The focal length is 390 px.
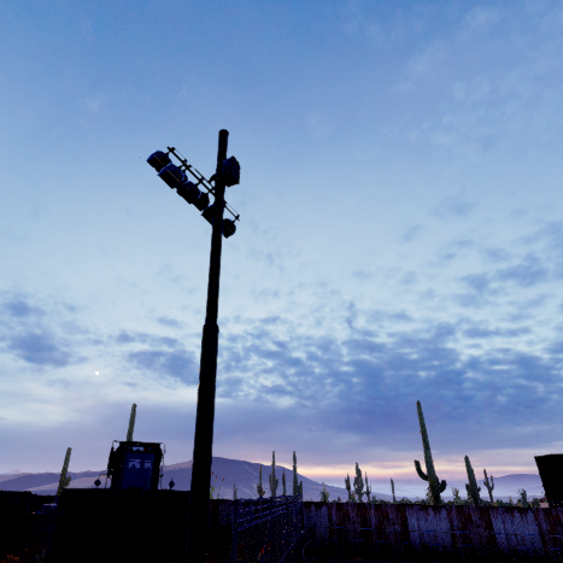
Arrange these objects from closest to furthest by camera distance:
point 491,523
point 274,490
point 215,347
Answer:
point 215,347
point 491,523
point 274,490

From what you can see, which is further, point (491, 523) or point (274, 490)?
point (274, 490)

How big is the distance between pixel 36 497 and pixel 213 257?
24033 millimetres

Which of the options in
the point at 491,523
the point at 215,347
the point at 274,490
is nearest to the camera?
the point at 215,347

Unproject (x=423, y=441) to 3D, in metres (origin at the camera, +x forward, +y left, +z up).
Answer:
(32.68, -11.35, -13.11)

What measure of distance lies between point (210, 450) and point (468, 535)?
19507 mm

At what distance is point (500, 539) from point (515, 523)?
3.51 feet

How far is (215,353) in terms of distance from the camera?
745cm

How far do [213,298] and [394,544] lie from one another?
19.1m

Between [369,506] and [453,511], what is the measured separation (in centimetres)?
414

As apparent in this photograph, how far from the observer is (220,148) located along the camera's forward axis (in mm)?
10118

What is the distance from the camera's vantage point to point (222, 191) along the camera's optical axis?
372 inches

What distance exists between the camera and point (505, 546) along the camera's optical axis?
19.7 m

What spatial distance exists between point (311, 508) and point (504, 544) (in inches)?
365

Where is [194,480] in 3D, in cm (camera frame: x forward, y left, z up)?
(634, 150, -335)

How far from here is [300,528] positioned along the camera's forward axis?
57.1 feet

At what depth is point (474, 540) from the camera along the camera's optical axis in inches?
783

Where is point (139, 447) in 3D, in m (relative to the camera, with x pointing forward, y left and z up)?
(13.87, 5.40, -6.21)

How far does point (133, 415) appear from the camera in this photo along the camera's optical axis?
32.7m

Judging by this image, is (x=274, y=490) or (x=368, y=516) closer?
(x=368, y=516)

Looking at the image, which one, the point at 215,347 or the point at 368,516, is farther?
the point at 368,516

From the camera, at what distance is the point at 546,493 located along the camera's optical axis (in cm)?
2678

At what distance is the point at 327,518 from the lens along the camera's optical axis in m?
20.8
